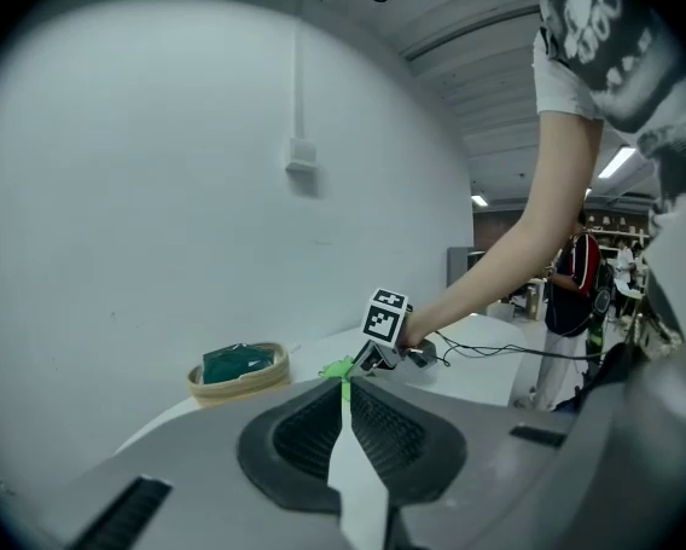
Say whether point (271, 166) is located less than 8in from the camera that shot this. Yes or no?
no

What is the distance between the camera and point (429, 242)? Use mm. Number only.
1037

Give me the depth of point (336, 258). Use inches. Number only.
24.4

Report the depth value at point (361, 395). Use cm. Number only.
8.7

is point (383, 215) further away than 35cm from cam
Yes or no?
yes

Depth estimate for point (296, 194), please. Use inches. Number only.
20.4

